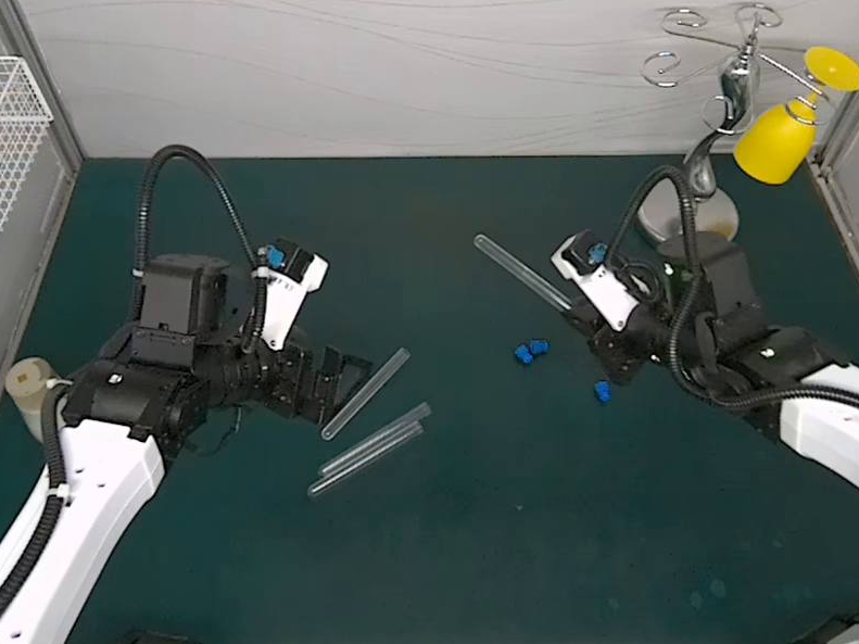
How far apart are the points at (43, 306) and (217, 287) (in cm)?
56.6
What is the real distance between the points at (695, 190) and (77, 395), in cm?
84.5
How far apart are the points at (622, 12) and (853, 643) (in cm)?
75.1
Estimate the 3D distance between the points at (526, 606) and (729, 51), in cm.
66.6
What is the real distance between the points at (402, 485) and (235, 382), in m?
0.334
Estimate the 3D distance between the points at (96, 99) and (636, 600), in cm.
97.7
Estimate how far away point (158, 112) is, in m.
1.202
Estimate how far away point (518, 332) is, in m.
0.836
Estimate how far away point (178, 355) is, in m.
0.599
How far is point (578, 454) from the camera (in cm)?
90.4
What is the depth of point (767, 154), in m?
1.034
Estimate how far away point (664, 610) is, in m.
0.819
